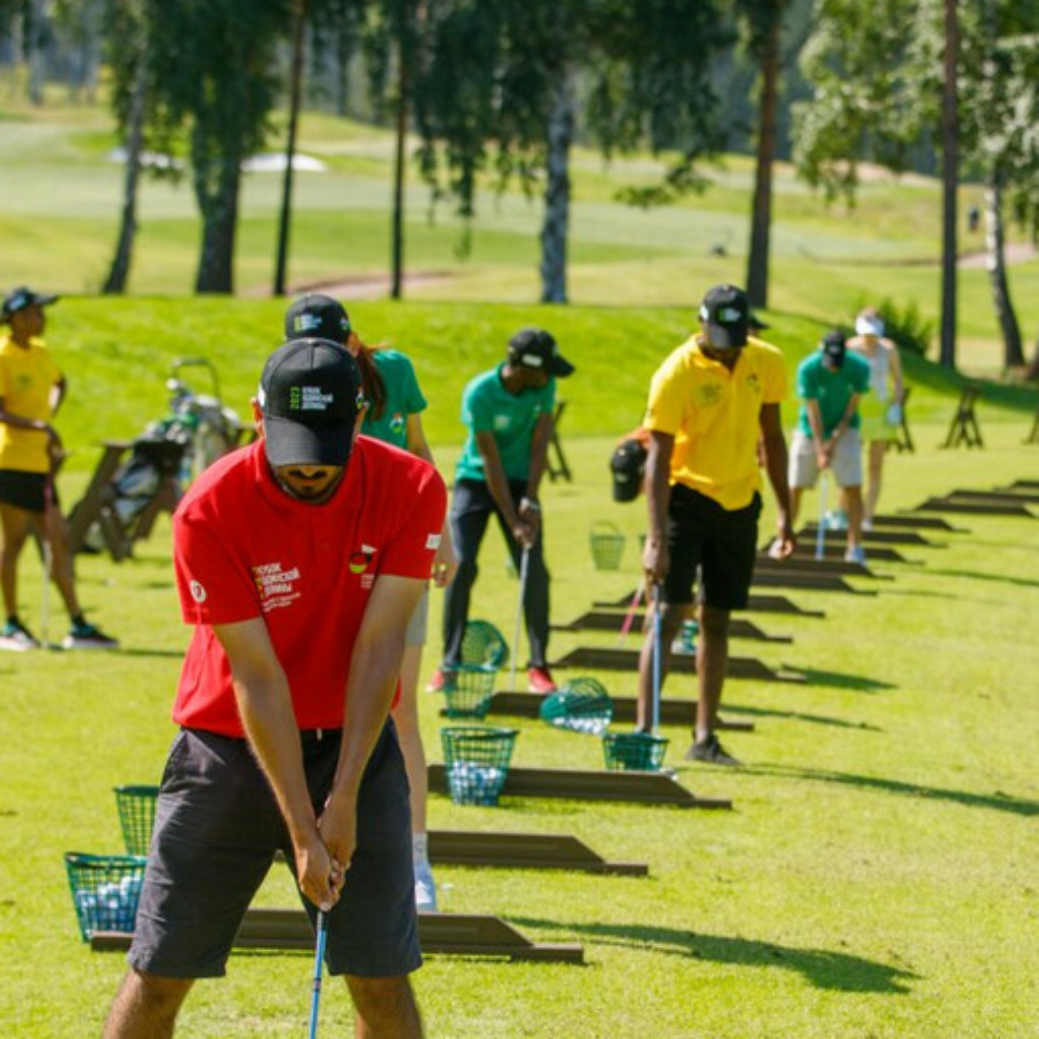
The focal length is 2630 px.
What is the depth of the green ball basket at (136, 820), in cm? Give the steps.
Edge pixels: (136, 784), (136, 856)
Actual span ≈ 30.3 cm
Span in pixels = 856 - 784 = 72 px
Distance = focal length * actual span / span in pixels = 2630 * 30.3 / 72 = 1106.8 cm
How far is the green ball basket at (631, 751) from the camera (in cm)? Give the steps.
Edge pixels: (602, 747), (666, 750)
Actual span ≈ 34.2 cm
Span in pixels = sqrt((666 - 602)^2 + (750 - 747)^2) = 64 px
Distance = focal length * actual span / span in pixels = 2630 * 34.2 / 64 = 1405.4 cm
